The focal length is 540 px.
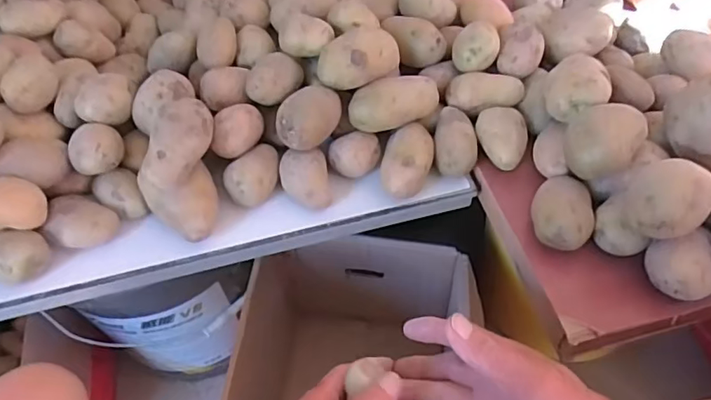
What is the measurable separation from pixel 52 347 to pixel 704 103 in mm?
781

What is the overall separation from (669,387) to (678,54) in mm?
538

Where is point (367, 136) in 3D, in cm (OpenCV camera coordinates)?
(1.3, -6.7, 57.1)

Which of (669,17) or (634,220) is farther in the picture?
(669,17)

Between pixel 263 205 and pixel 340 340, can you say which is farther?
pixel 340 340

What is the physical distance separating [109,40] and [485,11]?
46.3 centimetres

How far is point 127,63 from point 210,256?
0.295m

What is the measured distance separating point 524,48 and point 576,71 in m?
0.076

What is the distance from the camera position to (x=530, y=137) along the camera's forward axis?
566 millimetres

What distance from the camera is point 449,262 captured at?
709 millimetres

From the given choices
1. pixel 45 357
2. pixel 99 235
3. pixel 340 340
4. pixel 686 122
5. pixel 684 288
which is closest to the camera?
pixel 684 288

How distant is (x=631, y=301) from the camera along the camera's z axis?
1.564 ft

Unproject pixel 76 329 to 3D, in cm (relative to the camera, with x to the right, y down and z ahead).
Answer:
(-35.8, 16.6, 69.7)

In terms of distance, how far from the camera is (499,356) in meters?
0.347

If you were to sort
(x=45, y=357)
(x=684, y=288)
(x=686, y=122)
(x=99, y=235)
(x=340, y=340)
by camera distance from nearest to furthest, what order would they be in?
1. (x=684, y=288)
2. (x=686, y=122)
3. (x=99, y=235)
4. (x=45, y=357)
5. (x=340, y=340)

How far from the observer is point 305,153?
550 millimetres

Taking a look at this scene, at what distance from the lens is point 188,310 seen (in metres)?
0.696

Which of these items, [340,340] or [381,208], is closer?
[381,208]

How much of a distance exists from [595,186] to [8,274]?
1.836ft

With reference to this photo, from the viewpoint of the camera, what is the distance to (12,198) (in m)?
0.509

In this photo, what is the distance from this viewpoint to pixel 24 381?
1.483 ft

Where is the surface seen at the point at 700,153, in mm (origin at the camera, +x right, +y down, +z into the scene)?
(311, -42, 489)

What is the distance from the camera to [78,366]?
2.414 ft
